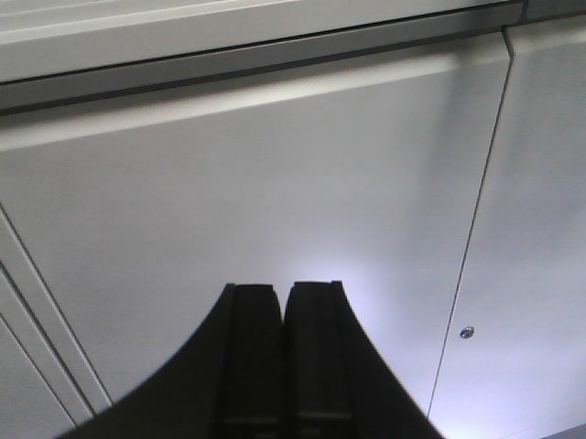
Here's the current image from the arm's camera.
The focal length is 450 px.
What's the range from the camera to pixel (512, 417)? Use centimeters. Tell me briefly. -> 82.5cm from the camera.
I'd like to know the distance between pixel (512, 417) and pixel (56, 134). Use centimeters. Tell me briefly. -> Roughly 88.3cm.
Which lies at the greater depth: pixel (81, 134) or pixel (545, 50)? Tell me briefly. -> Pixel (545, 50), I'd say.
